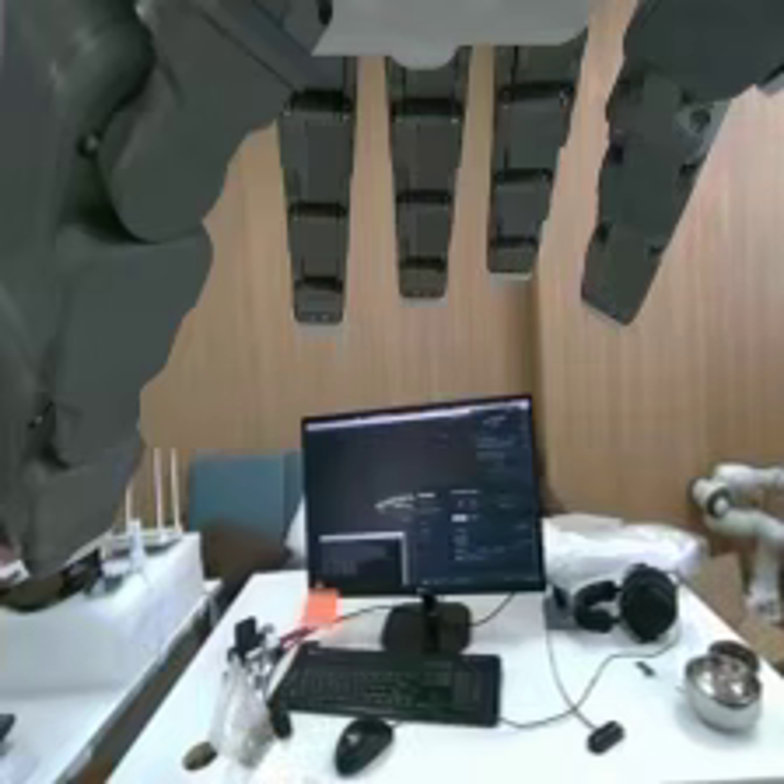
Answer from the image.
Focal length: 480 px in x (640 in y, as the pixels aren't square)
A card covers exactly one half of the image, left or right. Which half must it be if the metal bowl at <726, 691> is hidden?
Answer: right
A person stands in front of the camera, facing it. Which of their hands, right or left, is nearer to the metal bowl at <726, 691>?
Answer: left
